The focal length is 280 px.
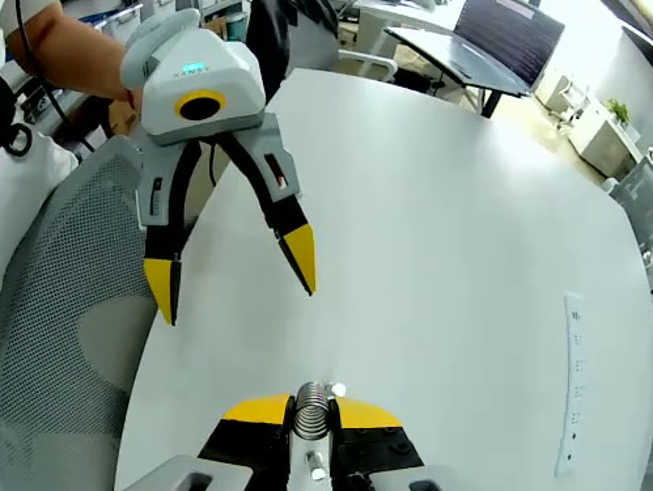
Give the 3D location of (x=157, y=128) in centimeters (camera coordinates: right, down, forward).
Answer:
(-9.7, -7.1, 13.1)

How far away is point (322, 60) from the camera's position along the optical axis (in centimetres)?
102.9

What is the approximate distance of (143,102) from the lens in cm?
10.9

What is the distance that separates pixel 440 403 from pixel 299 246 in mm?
224

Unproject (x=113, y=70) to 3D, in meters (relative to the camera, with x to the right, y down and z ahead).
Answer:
(-0.184, -0.164, 0.155)

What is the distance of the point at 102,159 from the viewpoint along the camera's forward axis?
20.9 centimetres

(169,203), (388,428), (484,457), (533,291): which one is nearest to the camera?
(388,428)

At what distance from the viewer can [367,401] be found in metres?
0.24

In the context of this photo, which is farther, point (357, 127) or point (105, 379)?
point (357, 127)

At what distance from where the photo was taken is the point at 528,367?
0.27 m

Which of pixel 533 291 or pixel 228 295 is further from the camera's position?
pixel 533 291

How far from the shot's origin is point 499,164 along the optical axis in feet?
1.51

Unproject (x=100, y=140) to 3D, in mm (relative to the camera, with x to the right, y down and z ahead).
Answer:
(-1169, -588, 1027)

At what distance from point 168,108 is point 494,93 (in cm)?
83.2

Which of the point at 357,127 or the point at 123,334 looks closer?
the point at 123,334

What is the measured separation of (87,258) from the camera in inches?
8.26

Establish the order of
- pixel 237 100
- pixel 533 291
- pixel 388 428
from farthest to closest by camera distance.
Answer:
1. pixel 533 291
2. pixel 237 100
3. pixel 388 428

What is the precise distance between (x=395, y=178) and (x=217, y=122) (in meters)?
0.29

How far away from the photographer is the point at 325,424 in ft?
0.30

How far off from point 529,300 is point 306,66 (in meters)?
1.09

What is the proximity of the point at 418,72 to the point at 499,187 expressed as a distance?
2.22m

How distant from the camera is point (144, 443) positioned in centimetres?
18.4

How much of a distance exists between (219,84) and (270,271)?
0.705ft
